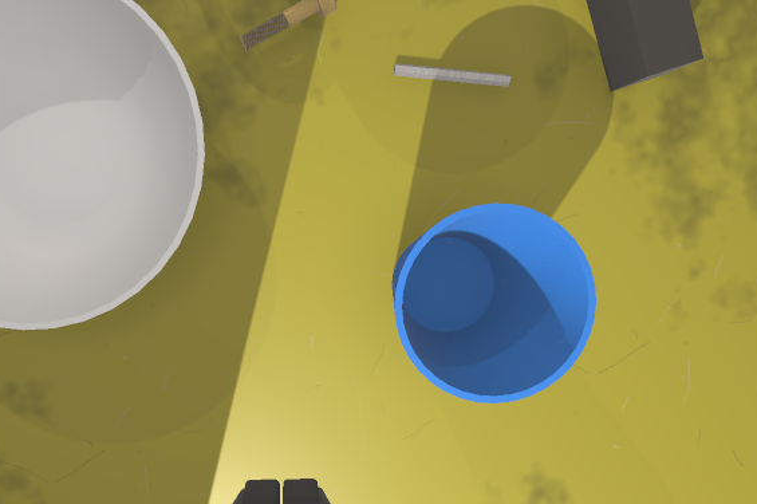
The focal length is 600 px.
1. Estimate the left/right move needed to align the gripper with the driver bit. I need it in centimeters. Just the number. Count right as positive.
8.3
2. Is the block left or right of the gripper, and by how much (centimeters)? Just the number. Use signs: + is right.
16.2
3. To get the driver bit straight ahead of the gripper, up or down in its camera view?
up
